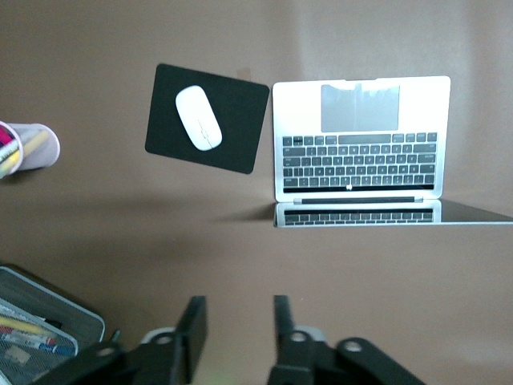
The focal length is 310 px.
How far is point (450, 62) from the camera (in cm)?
52.3
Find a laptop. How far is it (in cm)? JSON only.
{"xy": [361, 143], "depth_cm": 55.2}
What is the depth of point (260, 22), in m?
0.529
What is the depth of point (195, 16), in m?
0.533
